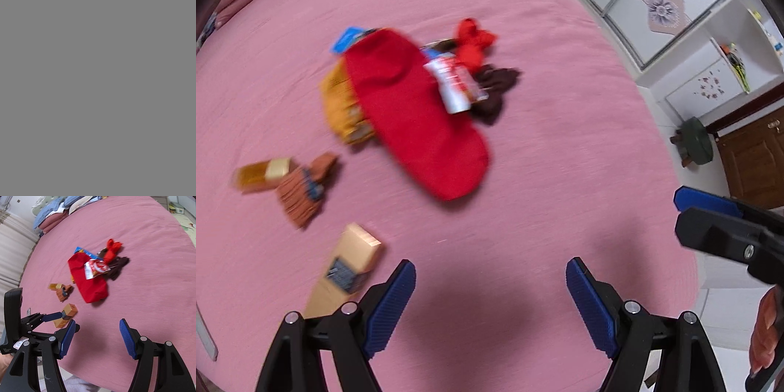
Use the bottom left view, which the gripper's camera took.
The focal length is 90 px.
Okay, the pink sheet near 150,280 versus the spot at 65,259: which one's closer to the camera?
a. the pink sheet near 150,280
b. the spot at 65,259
a.
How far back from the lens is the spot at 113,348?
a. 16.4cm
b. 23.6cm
b.
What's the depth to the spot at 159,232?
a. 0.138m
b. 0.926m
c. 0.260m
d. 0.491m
c.
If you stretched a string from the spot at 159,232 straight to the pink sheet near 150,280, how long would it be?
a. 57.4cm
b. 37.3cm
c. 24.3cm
c.
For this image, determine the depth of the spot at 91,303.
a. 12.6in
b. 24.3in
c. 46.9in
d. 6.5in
a.
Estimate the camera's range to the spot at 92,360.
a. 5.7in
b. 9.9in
b.
